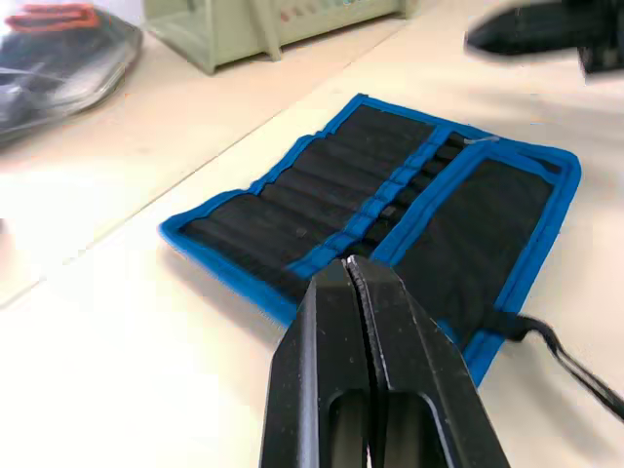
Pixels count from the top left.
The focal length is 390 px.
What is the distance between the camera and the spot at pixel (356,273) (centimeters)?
The spot at pixel (356,273) sits about 8.0 centimeters away.
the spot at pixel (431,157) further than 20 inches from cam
No
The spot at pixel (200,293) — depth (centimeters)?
That's 20.6 centimeters.
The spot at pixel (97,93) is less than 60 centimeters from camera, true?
Yes
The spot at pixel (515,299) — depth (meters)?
0.174 meters, roughly.
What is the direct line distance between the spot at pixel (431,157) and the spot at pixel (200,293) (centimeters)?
Estimated: 16.9 centimeters.
